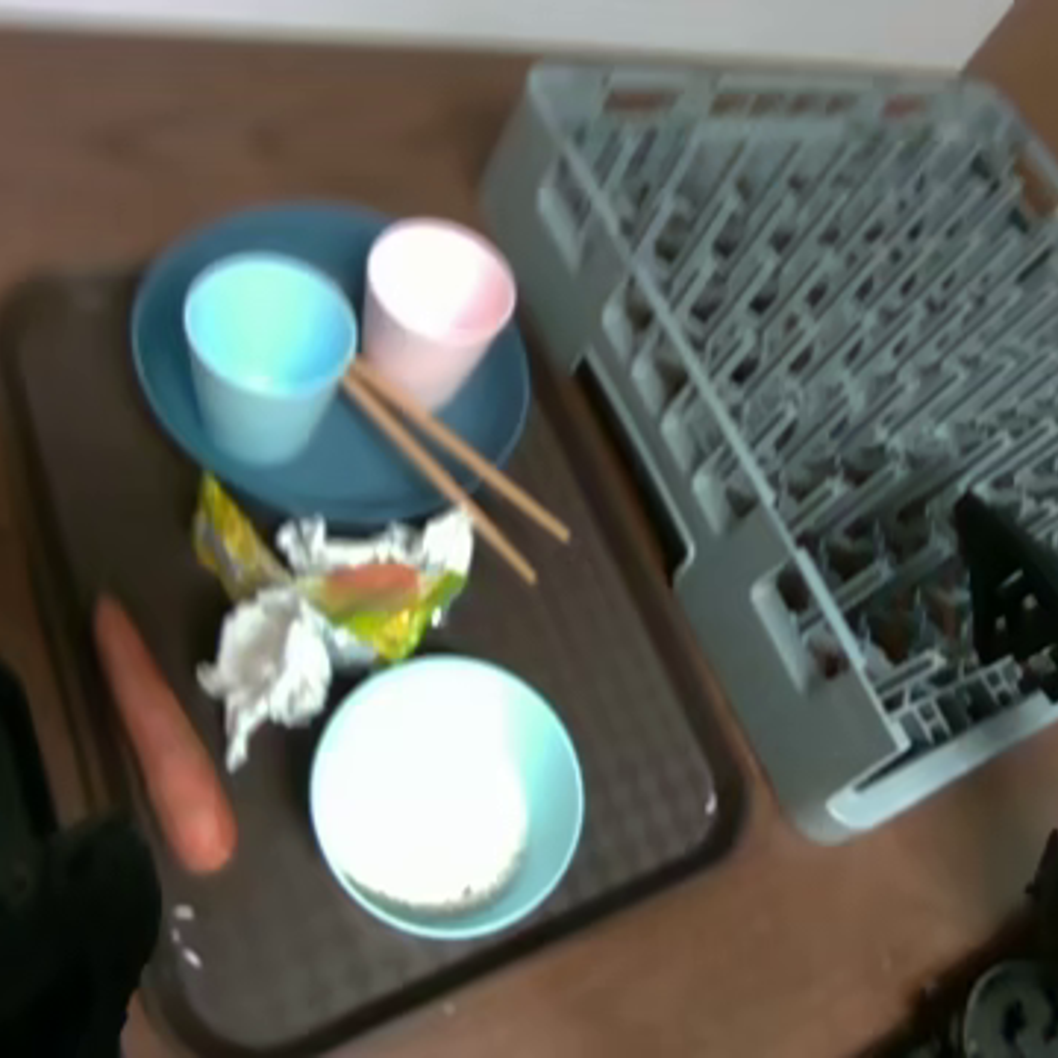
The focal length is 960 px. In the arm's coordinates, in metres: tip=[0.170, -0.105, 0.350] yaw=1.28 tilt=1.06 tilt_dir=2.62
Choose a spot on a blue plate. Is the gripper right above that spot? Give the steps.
Blue plate: pixel (351, 483)
Spot straight below the gripper: (246, 1055)
Offset right in the picture ≈ 0.001 m
Offset up in the picture ≈ 0.270 m
Picture right, in the arm's axes = (cos(yaw), sin(yaw)) = (cos(1.28), sin(1.28)) = (0.287, 0.958)
Picture up, in the arm's axes = (-sin(yaw), cos(yaw)) = (-0.958, 0.287)
Move = offset right · picture right + offset up · picture up = 0.001 · (0.287, 0.958) + 0.270 · (-0.958, 0.287) = (-0.258, 0.078) m
New position = tip + move = (0.170, -0.105) + (-0.258, 0.078) = (-0.088, -0.027) m
Distance to move = √((-0.258)² + 0.078²) = 0.270 m
Lined up (within 0.02 m)? 0.270 ≥ 0.02, so no
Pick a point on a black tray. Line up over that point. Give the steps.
Black tray: pixel (307, 971)
Spot straight below the gripper: (246, 1055)
Offset right in the picture ≈ 0.019 m
Offset up in the picture ≈ 0.032 m
Picture right, in the arm's axes = (cos(yaw), sin(yaw)) = (cos(1.28), sin(1.28)) = (0.287, 0.958)
Picture up, in the arm's axes = (-sin(yaw), cos(yaw)) = (-0.958, 0.287)
Move = offset right · picture right + offset up · picture up = 0.019 · (0.287, 0.958) + 0.032 · (-0.958, 0.287) = (-0.025, 0.027) m
New position = tip + move = (0.170, -0.105) + (-0.025, 0.027) = (0.145, -0.078) m
Distance to move = √((-0.025)² + 0.027²) = 0.037 m
Lined up before the move (within 0.02 m)? 0.037 ≥ 0.02, so no
